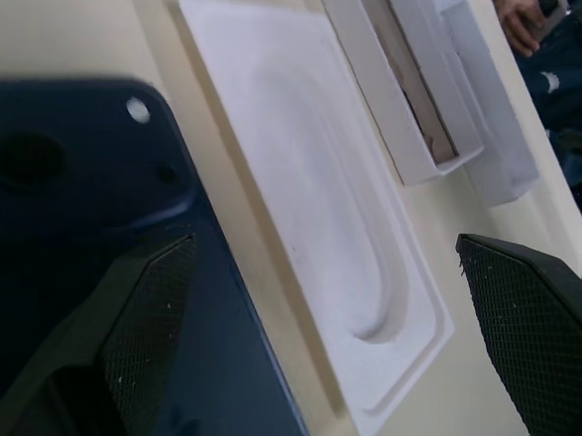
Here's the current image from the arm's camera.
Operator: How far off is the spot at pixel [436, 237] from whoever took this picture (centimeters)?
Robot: 23.8 centimeters
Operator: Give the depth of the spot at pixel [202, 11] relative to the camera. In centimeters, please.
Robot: 15.8 centimeters
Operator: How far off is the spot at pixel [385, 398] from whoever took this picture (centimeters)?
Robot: 16.2 centimeters
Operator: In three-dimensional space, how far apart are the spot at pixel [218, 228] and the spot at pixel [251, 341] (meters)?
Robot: 0.037 meters
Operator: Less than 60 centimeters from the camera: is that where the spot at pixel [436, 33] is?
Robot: Yes
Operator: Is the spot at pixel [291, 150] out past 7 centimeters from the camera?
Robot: Yes
